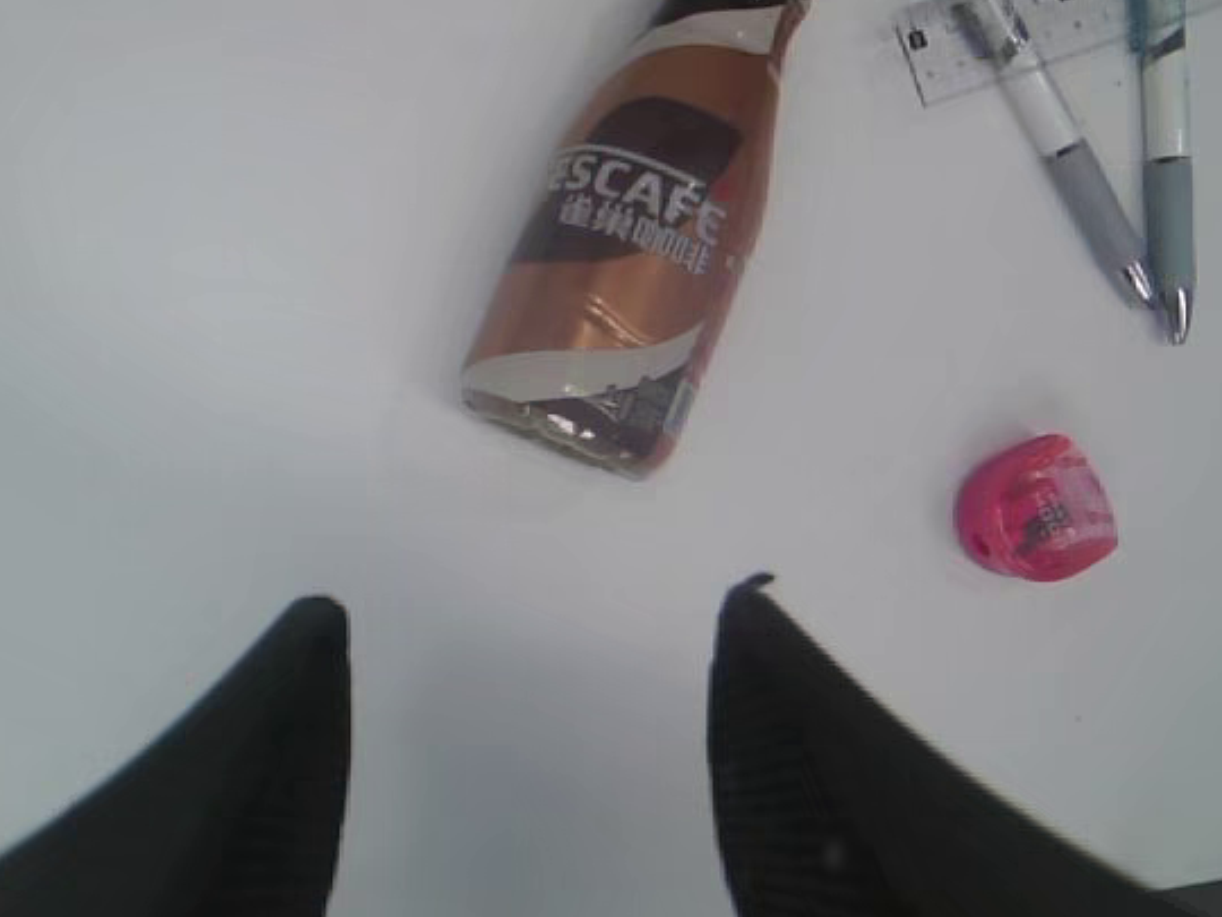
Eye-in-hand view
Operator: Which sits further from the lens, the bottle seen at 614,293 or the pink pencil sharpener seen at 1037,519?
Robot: The pink pencil sharpener is deeper.
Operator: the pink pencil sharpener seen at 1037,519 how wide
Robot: Close to 4.1 cm.
